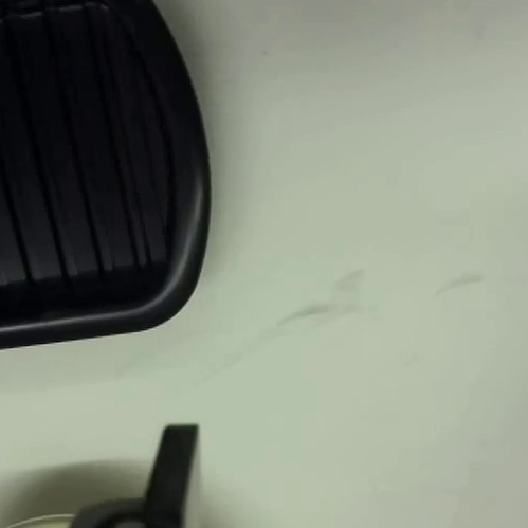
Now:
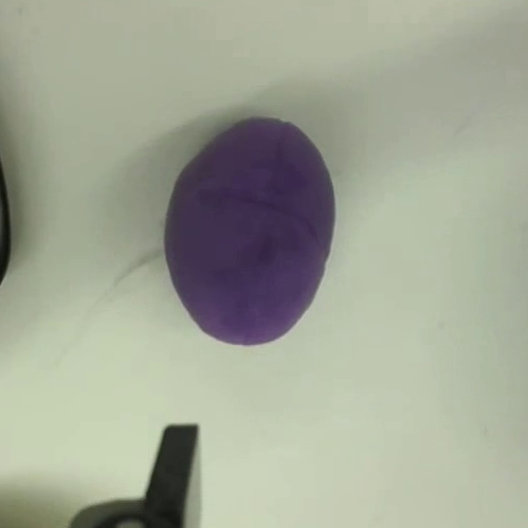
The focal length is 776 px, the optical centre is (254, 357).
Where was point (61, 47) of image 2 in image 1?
[294, 95]
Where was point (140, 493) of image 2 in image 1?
[248, 510]
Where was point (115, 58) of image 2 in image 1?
[342, 118]
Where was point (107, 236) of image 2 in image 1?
[284, 280]
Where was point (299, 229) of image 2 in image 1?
moved
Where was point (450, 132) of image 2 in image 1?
out of view
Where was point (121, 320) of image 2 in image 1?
[275, 356]
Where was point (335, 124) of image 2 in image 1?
out of view
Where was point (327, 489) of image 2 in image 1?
out of view
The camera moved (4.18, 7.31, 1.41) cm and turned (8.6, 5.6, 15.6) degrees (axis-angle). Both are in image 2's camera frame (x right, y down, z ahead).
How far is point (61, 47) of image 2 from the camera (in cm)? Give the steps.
Match in image 1: (294, 95)
Lens distortion: small
Without the rotation = (294, 95) rotated by (-8.6, -5.6, -15.6) degrees = (165, 226)
Disparity in y = 226 - 47 = 179 px
Pixels from centre = 226 - 357 = -131 px
Depth = (focal length * move down - pixels from centre * move ahead) / disparity = (776 * 7.31 - (-131) * 1.41) / 179 = (5672.56 - (-184.71)) / 179 = 5857.27 / 179 = 32.7 cm
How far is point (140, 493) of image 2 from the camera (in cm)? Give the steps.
Match in image 1: (248, 510)
Lens distortion: small
Without the rotation = (248, 510) rotated by (-8.6, -5.6, -15.6) degrees = (230, 641)
Disparity in y = 641 - 493 = 148 px
Pixels from centre = 641 - 357 = 284 px
Depth = (focal length * move down - pixels from centre * move ahead) / disparity = (776 * 7.31 - 284 * 1.41) / 148 = (5672.56 - 400.44) / 148 = 5272.12 / 148 = 35.6 cm
